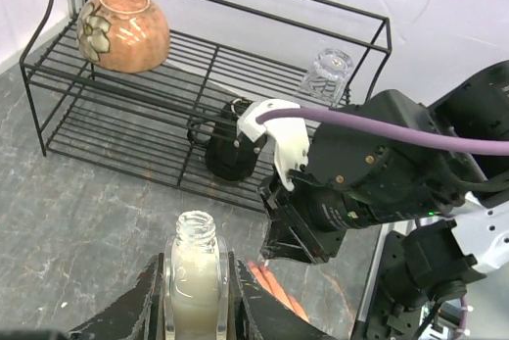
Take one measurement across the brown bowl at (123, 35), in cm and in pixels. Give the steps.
Real span ≈ 11.9 cm
Edges: (77, 29), (168, 29)
Span in pixels = 168 - 77 = 91 px
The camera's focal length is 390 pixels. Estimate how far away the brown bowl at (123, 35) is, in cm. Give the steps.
Distance from the camera = focal length * real span / span in pixels = 390 * 11.9 / 91 = 51.0 cm
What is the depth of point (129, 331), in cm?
8.3
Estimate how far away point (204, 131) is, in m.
0.51
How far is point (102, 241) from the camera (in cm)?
53.7
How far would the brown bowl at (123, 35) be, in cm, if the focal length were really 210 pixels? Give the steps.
Distance from the camera = focal length * real span / span in pixels = 210 * 11.9 / 91 = 27.5 cm
